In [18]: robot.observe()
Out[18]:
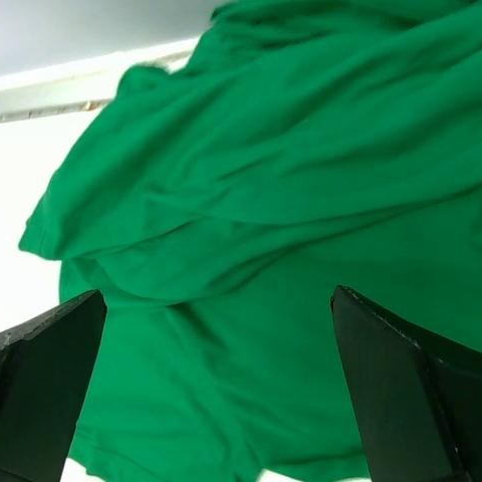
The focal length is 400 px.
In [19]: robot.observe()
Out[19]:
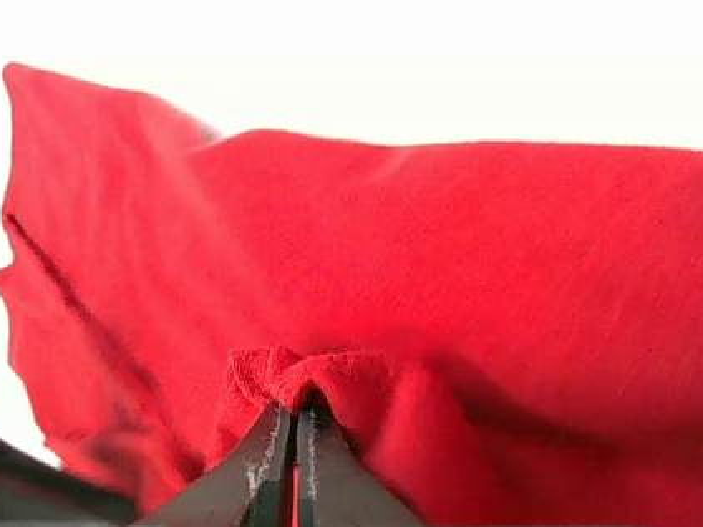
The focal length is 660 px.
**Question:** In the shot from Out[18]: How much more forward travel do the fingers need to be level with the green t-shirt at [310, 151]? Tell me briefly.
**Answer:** About 8.6 centimeters along the axis.

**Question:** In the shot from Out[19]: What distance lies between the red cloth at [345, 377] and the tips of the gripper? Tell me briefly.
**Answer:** Roughly 2.1 centimeters.

